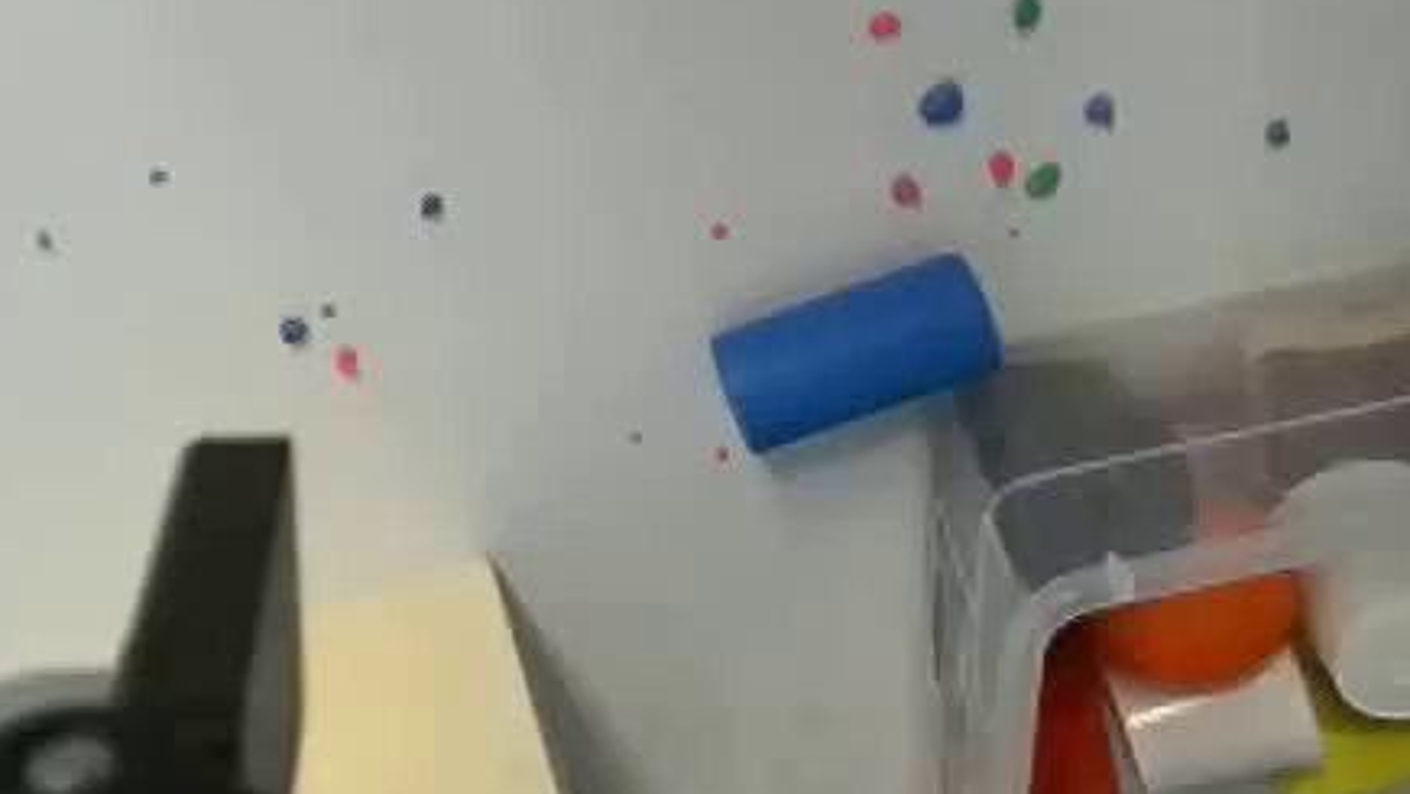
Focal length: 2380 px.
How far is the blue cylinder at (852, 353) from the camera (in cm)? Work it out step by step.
Actual size ≈ 6.4 cm
Edge pixels: (728, 397), (988, 306)
Size in the image = sqrt((988 - 728)^2 + (397 - 306)^2) = 275 px
Depth = focal length * actual size / size in the image = 2380 * 6.4 / 275 = 55.4 cm
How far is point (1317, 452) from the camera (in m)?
0.554
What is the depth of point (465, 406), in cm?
55.9
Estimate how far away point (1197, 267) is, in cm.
57.8
